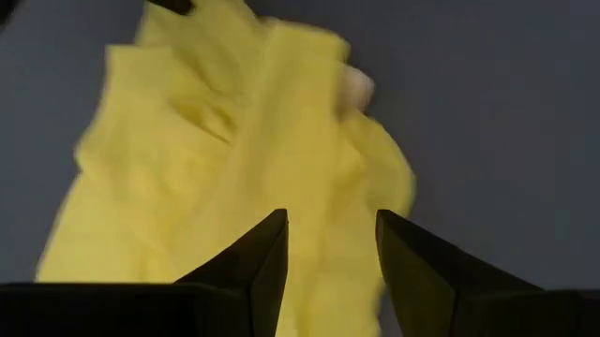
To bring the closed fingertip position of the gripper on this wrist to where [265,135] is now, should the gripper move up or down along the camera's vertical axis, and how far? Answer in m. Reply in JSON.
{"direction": "up", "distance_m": 0.039}

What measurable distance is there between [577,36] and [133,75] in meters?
0.269

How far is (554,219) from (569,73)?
7.8 centimetres

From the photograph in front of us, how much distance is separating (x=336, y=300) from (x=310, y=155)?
0.087 m

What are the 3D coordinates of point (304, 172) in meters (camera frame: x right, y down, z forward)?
(0.001, 0.001, 0.179)

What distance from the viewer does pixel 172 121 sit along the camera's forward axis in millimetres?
206

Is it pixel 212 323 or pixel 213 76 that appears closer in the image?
pixel 212 323

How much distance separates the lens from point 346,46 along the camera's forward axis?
18.6 cm

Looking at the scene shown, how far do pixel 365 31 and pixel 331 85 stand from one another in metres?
0.042

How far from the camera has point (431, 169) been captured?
176mm

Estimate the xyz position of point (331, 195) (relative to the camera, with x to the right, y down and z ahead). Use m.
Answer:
(0.017, 0.015, 0.179)

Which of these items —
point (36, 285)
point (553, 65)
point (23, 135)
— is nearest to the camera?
point (36, 285)

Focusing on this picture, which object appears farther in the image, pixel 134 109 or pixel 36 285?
pixel 134 109

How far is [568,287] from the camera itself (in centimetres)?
16.0

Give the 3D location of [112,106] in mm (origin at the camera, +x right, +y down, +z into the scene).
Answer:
(-138, -47, 220)

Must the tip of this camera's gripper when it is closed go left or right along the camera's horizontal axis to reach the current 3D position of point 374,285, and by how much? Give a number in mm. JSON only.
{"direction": "right", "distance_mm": 32}

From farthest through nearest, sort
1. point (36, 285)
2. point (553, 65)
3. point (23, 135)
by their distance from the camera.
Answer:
point (23, 135)
point (553, 65)
point (36, 285)

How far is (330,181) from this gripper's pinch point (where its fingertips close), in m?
0.070

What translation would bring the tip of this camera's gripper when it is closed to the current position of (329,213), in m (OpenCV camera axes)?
(0.006, 0.007, 0.071)

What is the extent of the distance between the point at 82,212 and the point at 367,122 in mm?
221

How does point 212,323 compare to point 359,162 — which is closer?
point 212,323

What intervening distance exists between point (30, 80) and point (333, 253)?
280 mm

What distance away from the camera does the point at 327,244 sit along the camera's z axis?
180mm

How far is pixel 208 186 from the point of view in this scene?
0.658 feet

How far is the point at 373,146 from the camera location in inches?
6.97

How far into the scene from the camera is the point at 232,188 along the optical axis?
0.611 feet

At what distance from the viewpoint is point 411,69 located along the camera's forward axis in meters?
0.177
